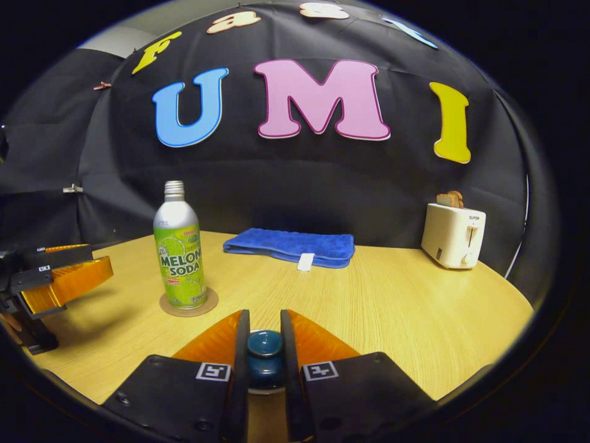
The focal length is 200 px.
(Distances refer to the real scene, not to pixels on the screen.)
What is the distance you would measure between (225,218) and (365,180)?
0.498 m

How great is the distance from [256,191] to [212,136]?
0.835 ft

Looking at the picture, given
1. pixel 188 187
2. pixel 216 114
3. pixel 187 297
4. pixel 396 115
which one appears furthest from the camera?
pixel 188 187

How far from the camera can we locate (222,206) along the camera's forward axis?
0.655 meters

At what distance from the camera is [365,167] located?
53.2 cm

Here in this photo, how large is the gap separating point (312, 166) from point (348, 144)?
0.425ft

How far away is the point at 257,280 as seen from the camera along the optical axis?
37.0 cm

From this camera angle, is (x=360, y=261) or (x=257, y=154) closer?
(x=360, y=261)

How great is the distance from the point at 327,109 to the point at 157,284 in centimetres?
64.0

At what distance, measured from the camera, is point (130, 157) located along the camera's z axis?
1.930 ft

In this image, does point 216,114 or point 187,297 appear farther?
point 216,114

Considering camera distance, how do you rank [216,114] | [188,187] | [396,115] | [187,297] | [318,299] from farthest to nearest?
[188,187] → [216,114] → [396,115] → [318,299] → [187,297]

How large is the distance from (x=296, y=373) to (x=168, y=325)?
8.72 inches

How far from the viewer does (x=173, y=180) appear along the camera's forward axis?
62.7 centimetres

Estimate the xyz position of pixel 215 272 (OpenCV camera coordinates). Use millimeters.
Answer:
(-171, 128, 391)

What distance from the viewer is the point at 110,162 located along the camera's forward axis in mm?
555

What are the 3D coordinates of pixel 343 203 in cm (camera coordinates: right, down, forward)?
(15.1, -6.3, 59.0)

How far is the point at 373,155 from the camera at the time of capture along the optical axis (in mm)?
511

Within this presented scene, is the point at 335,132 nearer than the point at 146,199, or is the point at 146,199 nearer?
the point at 335,132

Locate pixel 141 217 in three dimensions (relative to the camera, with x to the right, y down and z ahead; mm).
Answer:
(-655, -25, 656)

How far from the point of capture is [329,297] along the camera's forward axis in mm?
315

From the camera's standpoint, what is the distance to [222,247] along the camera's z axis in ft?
1.811

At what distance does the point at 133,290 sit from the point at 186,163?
522 mm
